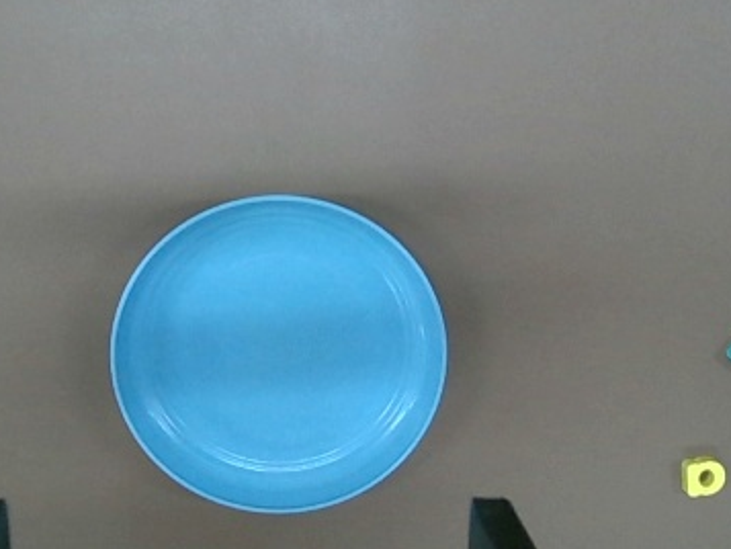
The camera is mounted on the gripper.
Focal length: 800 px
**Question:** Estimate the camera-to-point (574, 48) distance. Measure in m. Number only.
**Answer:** 0.466

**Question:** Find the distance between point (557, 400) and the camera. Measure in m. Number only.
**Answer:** 0.521

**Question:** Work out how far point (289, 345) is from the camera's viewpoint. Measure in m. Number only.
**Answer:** 0.487

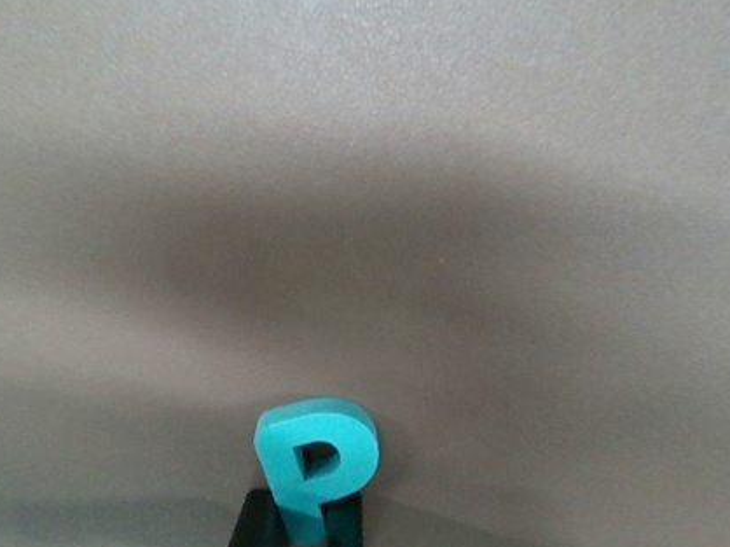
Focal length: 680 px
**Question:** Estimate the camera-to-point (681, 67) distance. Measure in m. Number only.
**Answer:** 0.132

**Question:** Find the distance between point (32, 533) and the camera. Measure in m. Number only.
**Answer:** 0.155

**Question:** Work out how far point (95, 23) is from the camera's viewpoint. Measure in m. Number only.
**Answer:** 0.126

